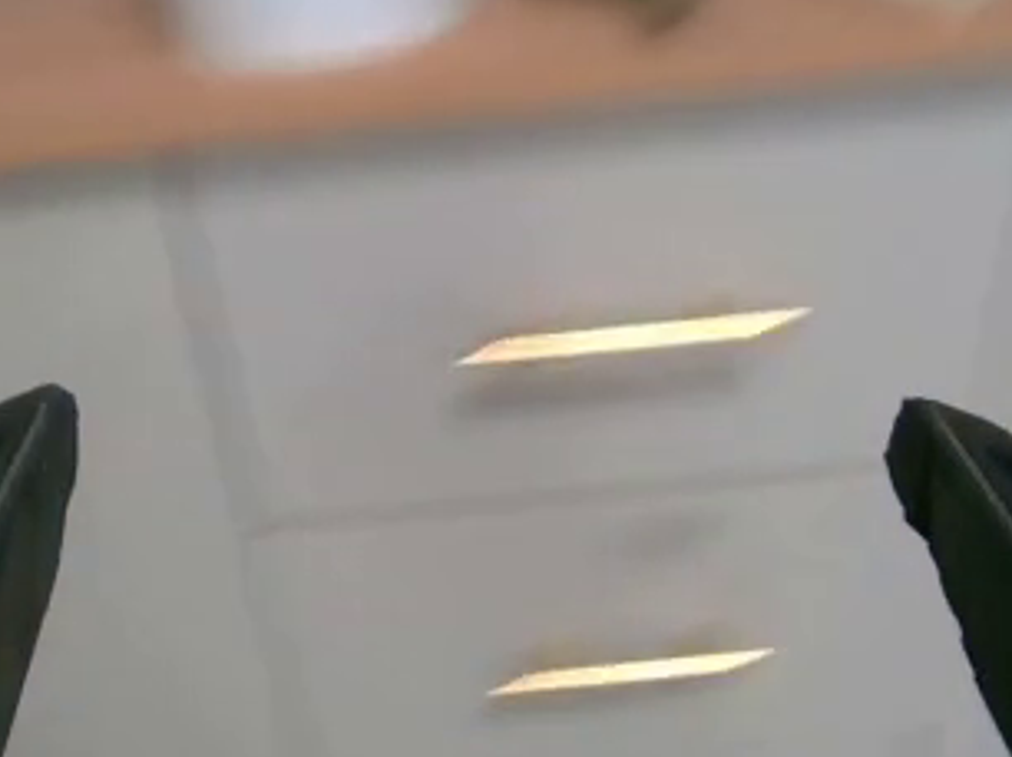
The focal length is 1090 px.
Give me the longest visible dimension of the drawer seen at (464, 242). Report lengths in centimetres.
About 36.7 centimetres.
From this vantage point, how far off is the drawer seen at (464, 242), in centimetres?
About 49.7 centimetres.
